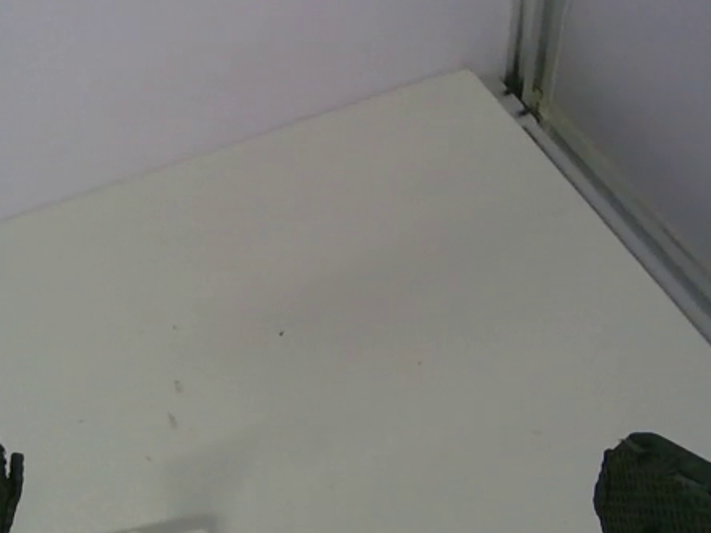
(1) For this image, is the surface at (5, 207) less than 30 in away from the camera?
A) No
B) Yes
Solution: B) Yes
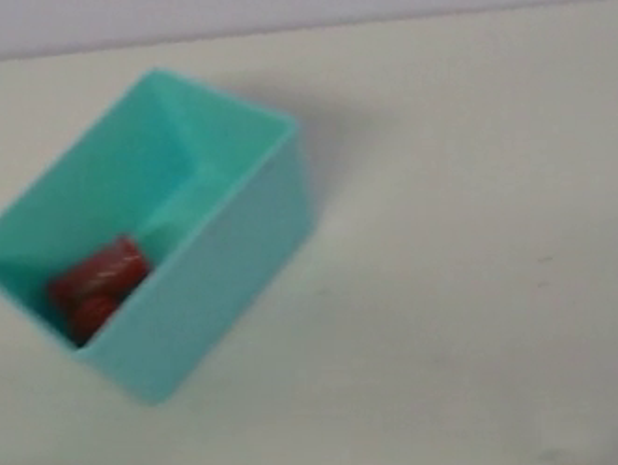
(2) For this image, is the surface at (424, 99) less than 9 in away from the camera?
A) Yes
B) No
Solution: B) No
